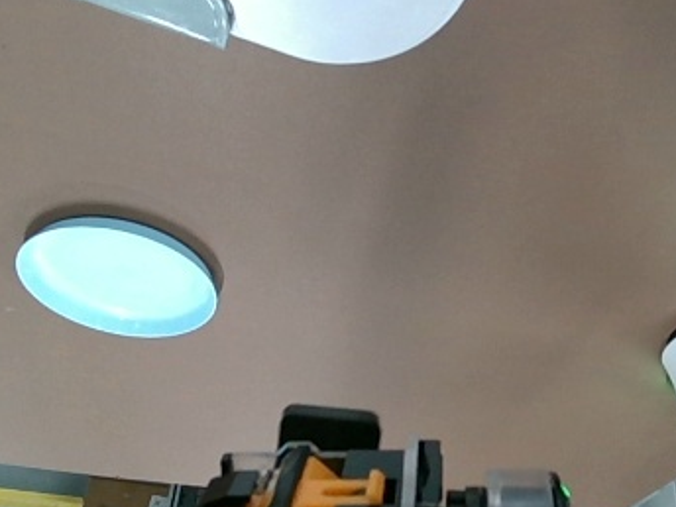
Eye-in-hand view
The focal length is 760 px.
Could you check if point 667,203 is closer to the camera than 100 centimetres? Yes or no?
yes
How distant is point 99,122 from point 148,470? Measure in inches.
29.5
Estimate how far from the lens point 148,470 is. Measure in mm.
1211
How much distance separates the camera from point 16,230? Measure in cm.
73.5
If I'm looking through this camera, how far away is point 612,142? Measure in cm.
57.2
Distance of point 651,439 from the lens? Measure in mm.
998
